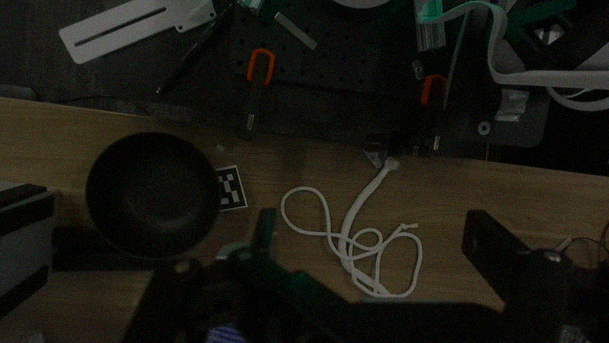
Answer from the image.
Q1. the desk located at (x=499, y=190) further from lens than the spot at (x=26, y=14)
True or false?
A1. false

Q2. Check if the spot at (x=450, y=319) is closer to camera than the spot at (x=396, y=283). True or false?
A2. true

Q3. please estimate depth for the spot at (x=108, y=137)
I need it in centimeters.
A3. 51.2

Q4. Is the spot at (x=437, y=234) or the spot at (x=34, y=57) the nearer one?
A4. spot at (x=437, y=234)

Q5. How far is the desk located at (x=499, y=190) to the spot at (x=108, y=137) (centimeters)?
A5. 64.9

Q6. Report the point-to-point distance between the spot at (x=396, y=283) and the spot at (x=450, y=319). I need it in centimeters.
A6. 56.8

